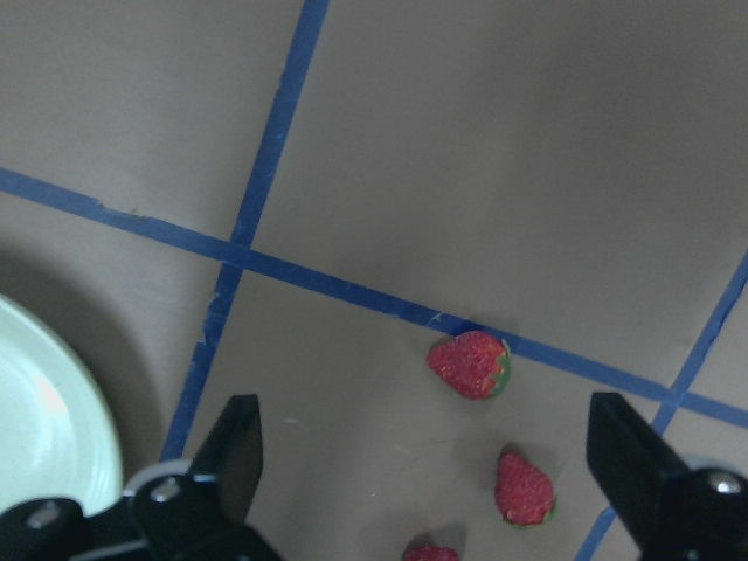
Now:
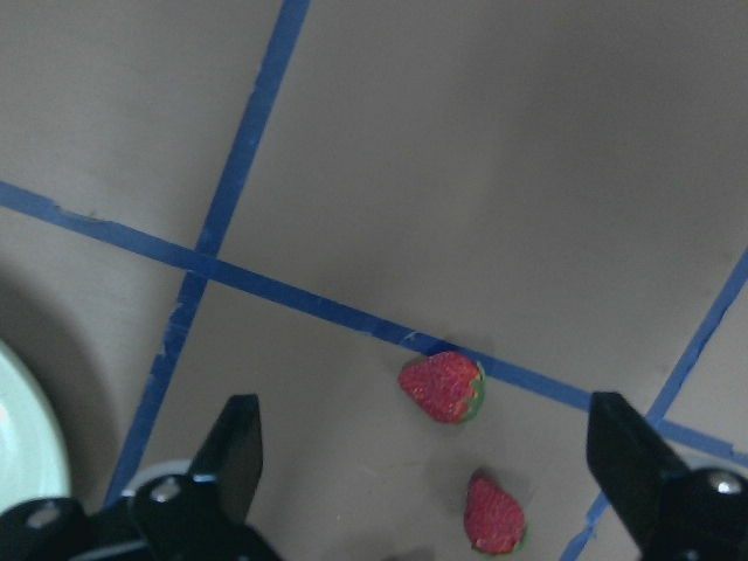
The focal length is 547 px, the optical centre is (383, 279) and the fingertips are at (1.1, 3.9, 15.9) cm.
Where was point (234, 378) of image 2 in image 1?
[269, 363]
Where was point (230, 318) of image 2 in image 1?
[265, 305]
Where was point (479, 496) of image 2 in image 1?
[508, 470]
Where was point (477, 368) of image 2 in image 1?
[502, 346]
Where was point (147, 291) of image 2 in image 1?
[187, 282]
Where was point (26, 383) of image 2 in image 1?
[78, 374]
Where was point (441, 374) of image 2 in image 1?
[467, 352]
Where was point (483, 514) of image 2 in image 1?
[512, 487]
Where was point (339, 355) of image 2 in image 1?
[369, 338]
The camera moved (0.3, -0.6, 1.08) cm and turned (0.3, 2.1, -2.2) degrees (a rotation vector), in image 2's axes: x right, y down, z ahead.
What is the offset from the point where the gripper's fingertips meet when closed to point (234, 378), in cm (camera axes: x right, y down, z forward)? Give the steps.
Same point in image 1: (269, 363)
Lens distortion: small
Without the rotation = (269, 363) rotated by (-0.3, -2.1, 2.2) degrees = (245, 362)
Disparity in y = 362 - 378 = -16 px
Pixels from centre = 362 - 279 = 83 px
Depth = (focal length * move down - pixels from centre * move ahead) / disparity = (547 * (-0.6) - 83 * 1.08) / (-16) = (-328.2 - 89.64) / (-16) = -417.84 / (-16) = 26.1 cm
Right of the camera = (x - centre x) * depth / focal length = (234 - 383) * 26.1 / 547 = -7.1 cm
Down from the camera = (y - centre y) * depth / focal length = (378 - 279) * 26.1 / 547 = 4.7 cm
From the fingertips = (right, down, depth) - fingertips = (-7.1, 4.7, 26.1) - (1.1, 3.9, 15.9) = (-8.2, 0.8, 10.2) cm
Between the fingers? no
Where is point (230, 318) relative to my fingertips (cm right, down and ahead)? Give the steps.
Same point in image 1: (265, 305)
Lens distortion: small
Without the rotation = (265, 305) rotated by (-0.3, -2.1, 2.2) degrees = (243, 303)
Disparity in y = 303 - 318 = -15 px
Pixels from centre = 303 - 279 = 24 px
Depth = (focal length * move down - pixels from centre * move ahead) / disparity = (547 * (-0.6) - 24 * 1.08) / (-15) = (-328.2 - 25.92) / (-15) = -354.12 / (-15) = 23.6 cm
Right of the camera = (x - centre x) * depth / focal length = (230 - 383) * 23.6 / 547 = -6.6 cm
Down from the camera = (y - centre y) * depth / focal length = (318 - 279) * 23.6 / 547 = 1.7 cm
From the fingertips = (right, down, depth) - fingertips = (-6.6, 1.7, 23.6) - (1.1, 3.9, 15.9) = (-7.7, -2.2, 7.7) cm
Between the fingers? no
